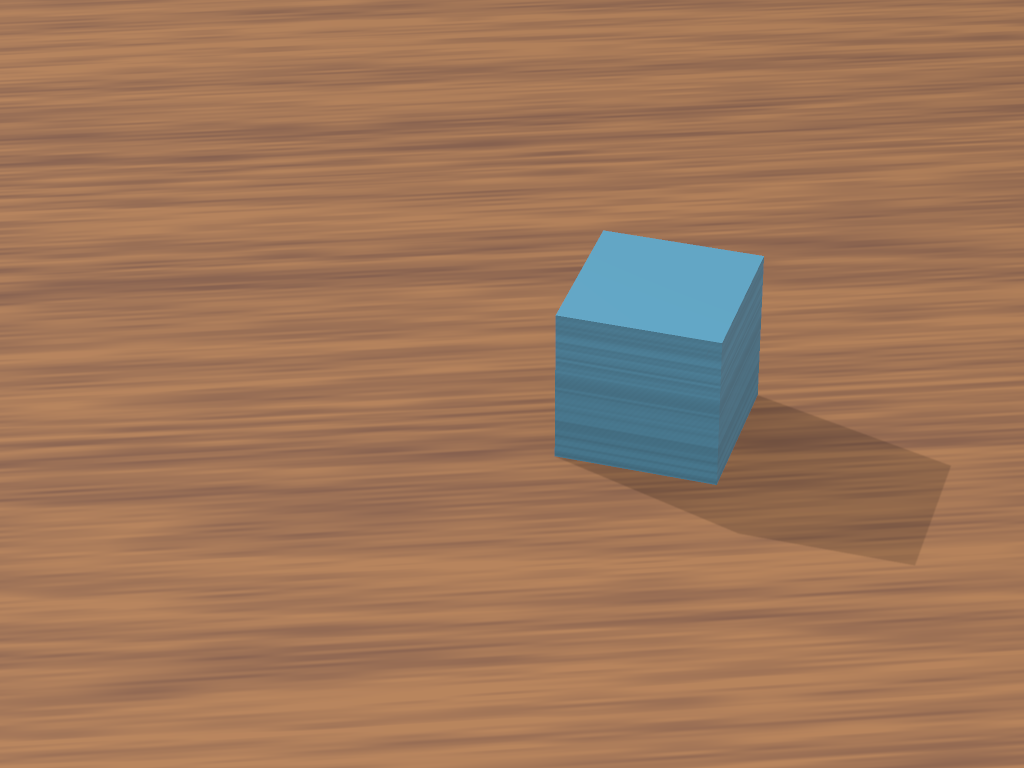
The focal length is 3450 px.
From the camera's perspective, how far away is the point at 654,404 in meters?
0.738

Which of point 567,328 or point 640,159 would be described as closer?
point 567,328

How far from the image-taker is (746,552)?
724mm

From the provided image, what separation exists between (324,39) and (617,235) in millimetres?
180

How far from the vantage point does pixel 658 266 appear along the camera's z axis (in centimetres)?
74.9

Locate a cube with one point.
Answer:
(658, 356)

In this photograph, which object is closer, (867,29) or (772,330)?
(772,330)

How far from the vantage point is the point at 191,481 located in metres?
0.746

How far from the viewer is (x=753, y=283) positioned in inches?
29.38

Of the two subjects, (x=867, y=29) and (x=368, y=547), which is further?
(x=867, y=29)

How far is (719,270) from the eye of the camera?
0.748m

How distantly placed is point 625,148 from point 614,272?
0.123 meters

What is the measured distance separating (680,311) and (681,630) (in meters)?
0.073

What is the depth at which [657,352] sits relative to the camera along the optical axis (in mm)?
730

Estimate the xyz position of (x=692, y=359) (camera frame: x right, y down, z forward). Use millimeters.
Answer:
(38, -5, 728)

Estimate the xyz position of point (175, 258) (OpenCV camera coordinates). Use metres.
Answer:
(-0.080, -0.030, 0.822)

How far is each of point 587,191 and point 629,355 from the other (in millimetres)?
122

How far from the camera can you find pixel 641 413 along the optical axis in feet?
2.427
